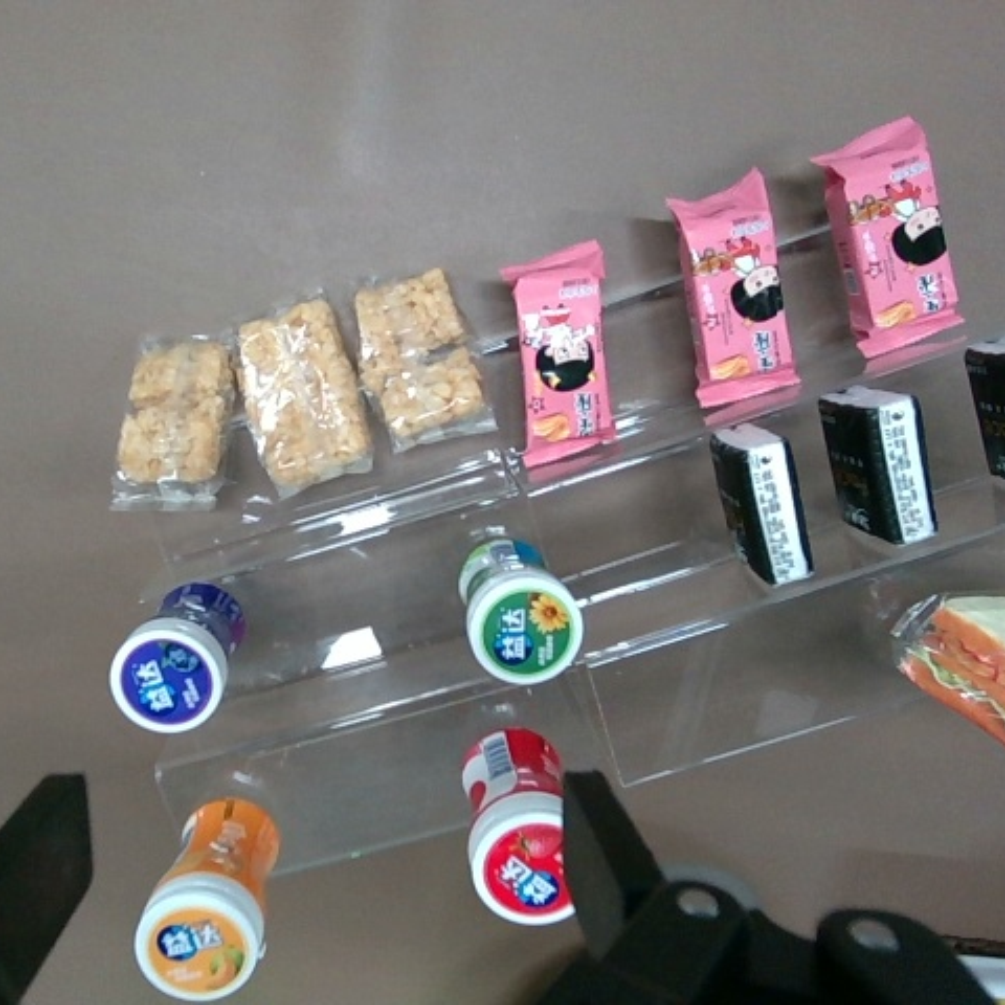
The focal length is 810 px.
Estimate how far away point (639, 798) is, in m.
0.586
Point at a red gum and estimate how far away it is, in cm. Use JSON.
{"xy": [522, 849], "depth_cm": 34.2}
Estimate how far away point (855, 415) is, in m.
0.406
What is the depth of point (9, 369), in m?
0.534
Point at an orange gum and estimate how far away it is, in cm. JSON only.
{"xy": [204, 918], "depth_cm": 34.7}
